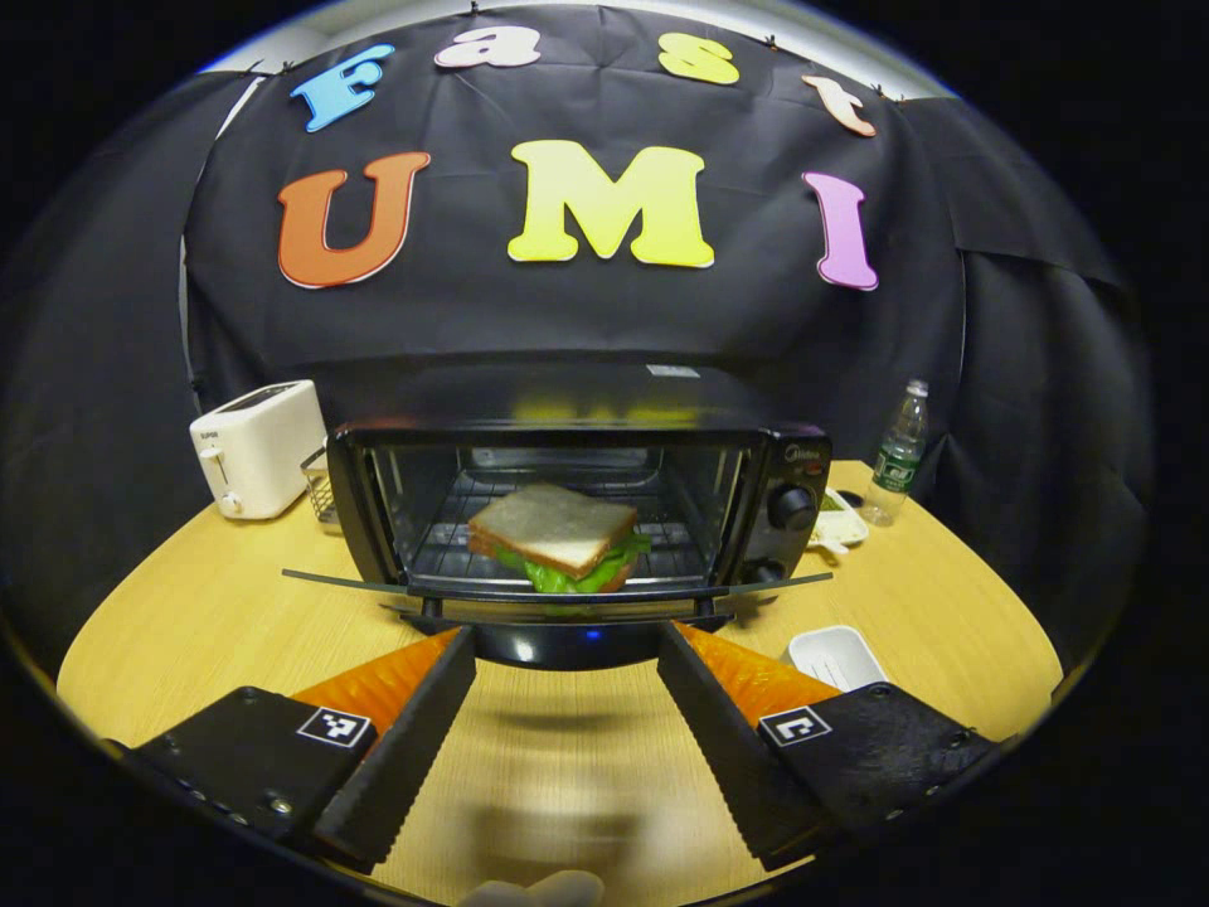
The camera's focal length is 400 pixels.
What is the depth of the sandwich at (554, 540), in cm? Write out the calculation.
True size ≈ 12.6 cm
Edge pixels: (473, 518), (633, 562)
Size in pixels = sqrt((633 - 473)^2 + (562 - 518)^2) = 166 px
Distance from the camera = focal length * true size / size in pixels = 400 * 12.6 / 166 = 30.4 cm
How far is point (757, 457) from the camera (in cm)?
22.8
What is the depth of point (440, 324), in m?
0.57
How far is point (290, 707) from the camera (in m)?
0.06
